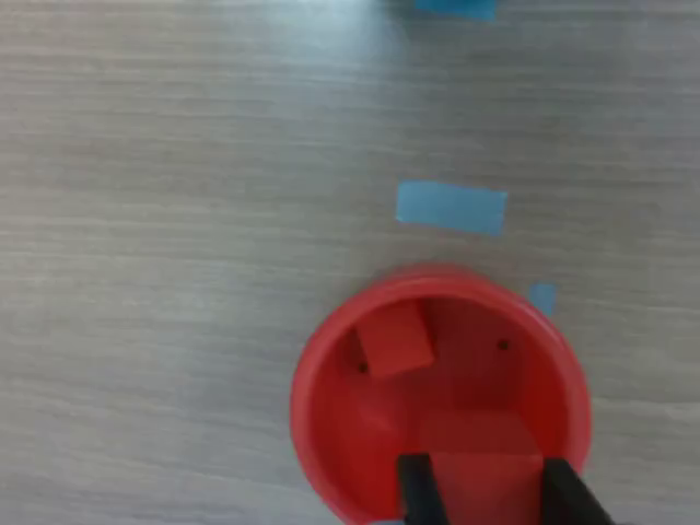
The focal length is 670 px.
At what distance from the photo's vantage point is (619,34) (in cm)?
25.6

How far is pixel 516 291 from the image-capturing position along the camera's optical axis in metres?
0.277

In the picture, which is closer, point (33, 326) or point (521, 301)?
point (521, 301)

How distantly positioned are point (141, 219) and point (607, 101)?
0.645ft

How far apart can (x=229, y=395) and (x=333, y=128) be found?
12.7cm

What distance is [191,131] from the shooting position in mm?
281

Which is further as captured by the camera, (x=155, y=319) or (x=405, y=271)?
(x=155, y=319)

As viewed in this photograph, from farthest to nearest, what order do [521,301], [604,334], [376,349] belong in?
[604,334] > [376,349] > [521,301]

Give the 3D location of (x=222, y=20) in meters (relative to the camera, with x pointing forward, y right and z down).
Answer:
(0.272, -0.051, -0.099)

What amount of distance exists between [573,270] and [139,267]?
0.185 metres

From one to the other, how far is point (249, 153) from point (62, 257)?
9.7 centimetres

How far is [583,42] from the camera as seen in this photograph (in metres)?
0.257

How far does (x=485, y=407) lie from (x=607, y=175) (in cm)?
10.6

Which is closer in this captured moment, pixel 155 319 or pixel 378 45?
pixel 378 45

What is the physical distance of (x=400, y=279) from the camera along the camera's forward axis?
0.215 metres

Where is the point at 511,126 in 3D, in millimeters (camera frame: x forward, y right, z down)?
(266, 64, -55)

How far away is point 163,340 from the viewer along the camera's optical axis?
30.0 centimetres

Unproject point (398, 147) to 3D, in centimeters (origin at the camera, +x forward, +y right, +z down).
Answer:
(27.2, 2.0, -4.8)

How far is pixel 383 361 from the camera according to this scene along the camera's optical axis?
0.253 metres

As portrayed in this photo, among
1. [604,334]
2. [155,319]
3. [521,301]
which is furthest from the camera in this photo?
[155,319]

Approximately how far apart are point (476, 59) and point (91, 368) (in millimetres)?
214

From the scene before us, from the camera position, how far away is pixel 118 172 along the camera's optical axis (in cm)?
28.8

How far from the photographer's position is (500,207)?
272 millimetres
